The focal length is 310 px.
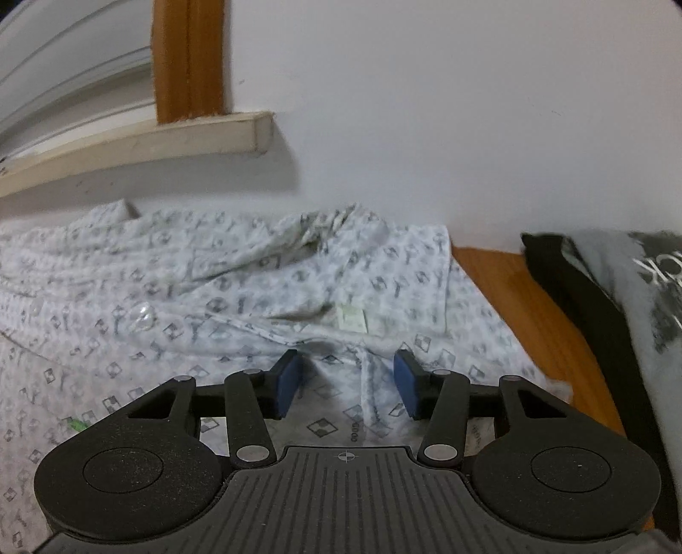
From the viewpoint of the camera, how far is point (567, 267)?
22.9cm

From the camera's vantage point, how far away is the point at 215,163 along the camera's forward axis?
256 millimetres

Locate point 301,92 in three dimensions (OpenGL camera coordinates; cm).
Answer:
(-3.9, 15.1, -21.9)

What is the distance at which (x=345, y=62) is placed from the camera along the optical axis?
0.204 meters

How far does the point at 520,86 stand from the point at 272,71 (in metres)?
0.204

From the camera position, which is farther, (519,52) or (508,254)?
(508,254)

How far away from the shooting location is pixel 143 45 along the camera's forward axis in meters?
0.233

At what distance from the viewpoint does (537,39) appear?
173 mm

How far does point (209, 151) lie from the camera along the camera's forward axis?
0.216 metres

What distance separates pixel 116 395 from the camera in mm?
125

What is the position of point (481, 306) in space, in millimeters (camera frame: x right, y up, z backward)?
(86, -15, -197)

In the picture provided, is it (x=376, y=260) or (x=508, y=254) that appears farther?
(x=508, y=254)

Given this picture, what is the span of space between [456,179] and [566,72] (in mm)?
154

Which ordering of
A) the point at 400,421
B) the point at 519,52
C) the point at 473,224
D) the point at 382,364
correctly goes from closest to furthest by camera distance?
the point at 400,421
the point at 382,364
the point at 519,52
the point at 473,224

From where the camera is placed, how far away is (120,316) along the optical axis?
166 millimetres

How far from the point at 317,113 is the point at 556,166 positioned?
0.220 m

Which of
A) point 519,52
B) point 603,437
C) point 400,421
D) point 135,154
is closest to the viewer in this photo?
point 603,437

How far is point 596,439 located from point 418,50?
0.260 metres

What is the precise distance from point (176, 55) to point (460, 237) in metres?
0.306

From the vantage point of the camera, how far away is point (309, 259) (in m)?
0.229

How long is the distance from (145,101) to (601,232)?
1.804 ft

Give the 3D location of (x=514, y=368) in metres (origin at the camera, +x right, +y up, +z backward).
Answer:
(0.078, -0.041, -0.134)

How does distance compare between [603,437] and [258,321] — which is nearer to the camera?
[603,437]
